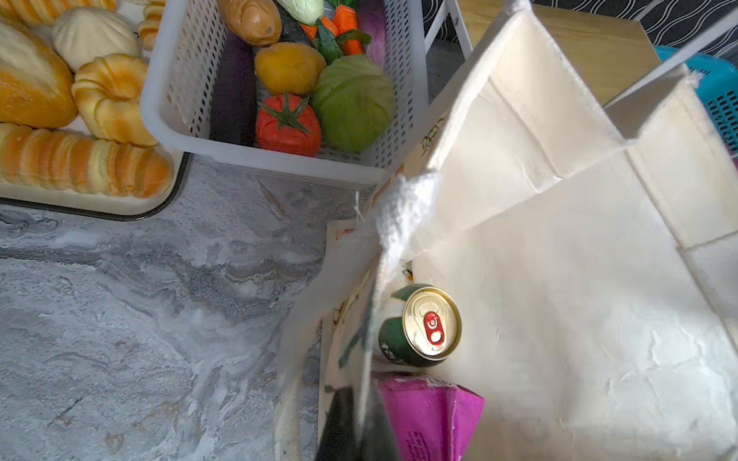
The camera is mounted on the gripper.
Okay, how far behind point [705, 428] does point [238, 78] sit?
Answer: 17.2 centimeters
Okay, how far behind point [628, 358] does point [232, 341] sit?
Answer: 11.5 centimeters
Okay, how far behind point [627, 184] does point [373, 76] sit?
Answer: 17.4 centimeters
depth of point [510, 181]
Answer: 16.4 centimeters
